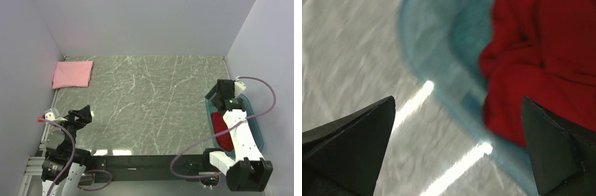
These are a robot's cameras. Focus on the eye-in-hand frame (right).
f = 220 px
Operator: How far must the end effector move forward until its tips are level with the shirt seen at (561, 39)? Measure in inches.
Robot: 4.2 inches.
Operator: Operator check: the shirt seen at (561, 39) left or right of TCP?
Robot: Right.
